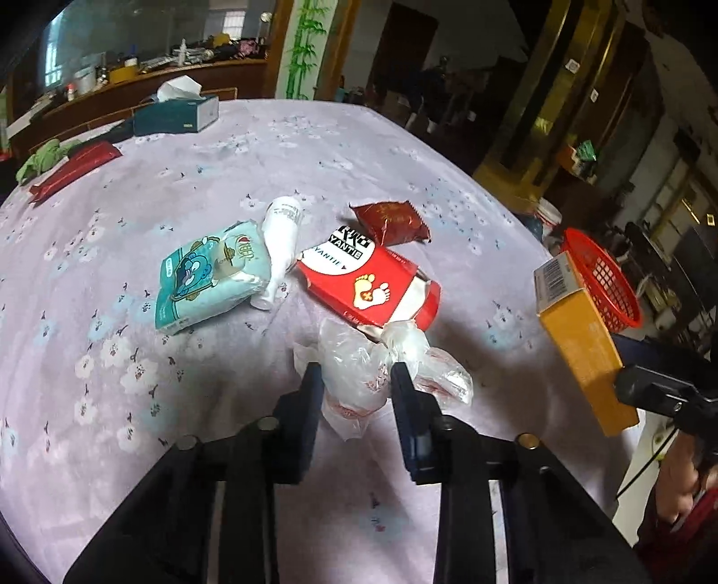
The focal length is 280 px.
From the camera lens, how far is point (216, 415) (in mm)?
121

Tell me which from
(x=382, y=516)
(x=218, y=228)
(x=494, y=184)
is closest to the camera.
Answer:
(x=382, y=516)

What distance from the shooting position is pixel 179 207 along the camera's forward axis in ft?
0.704

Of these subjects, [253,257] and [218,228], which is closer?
[253,257]

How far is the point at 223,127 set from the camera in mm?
365

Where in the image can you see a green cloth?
(41, 160)

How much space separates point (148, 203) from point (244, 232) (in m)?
0.171

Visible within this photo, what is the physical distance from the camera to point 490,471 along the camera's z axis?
61mm

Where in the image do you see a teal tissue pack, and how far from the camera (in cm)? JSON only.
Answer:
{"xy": [211, 274], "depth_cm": 13.4}

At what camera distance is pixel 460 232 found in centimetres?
28.8

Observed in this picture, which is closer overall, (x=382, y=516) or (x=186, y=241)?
(x=382, y=516)

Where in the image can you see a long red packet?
[74, 169]

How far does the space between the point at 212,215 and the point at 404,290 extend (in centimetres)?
18.0

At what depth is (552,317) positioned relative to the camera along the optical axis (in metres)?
0.088

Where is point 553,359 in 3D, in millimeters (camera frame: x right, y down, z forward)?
(178, 54, 200)

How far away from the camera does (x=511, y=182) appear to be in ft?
5.647

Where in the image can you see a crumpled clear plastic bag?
(359, 373)

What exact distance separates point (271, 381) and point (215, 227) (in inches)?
5.72

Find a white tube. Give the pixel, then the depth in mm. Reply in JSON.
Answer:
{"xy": [281, 243], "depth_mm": 178}

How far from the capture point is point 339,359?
0.392 feet

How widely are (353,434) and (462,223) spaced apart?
0.271 meters

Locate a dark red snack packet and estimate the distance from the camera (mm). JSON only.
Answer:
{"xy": [391, 223], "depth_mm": 217}

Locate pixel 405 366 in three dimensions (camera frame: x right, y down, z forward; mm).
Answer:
(21, 29, 115)
